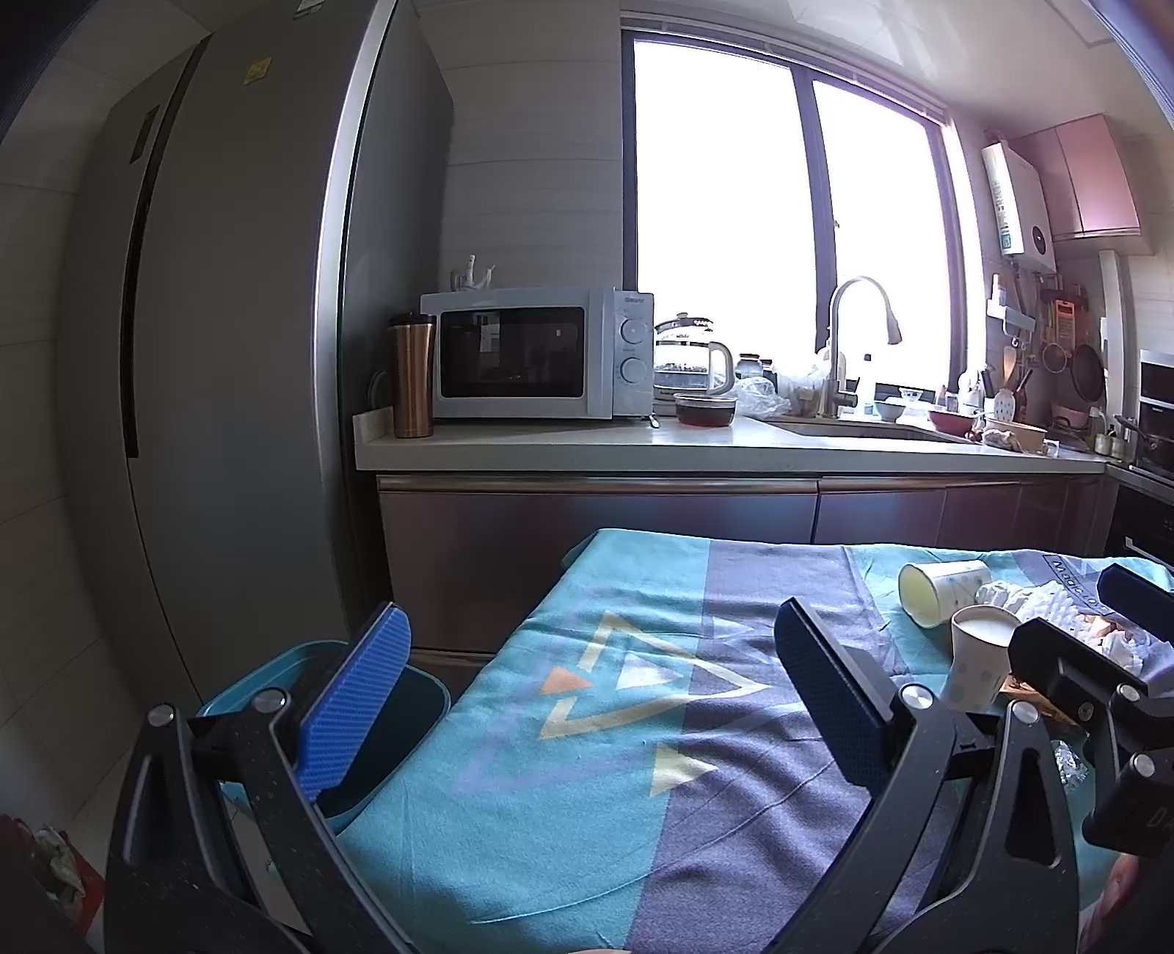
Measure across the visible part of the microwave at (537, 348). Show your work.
Physical size ≈ 24.0 cm
Endpoints: (537, 288), (537, 417)
Apparent size = 417 − 288 = 129 px
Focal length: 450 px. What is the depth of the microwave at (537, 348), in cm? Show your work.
Depth = focal length × physical size ÷ apparent size = 450 × 24.0 ÷ 129 = 83.7 cm
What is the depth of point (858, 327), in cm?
117.6
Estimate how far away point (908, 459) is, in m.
0.69
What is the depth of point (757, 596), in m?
0.38
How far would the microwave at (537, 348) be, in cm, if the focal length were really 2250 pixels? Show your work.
Depth = focal length × physical size ÷ apparent size = 2250 × 24.0 ÷ 129 = 418.6 cm
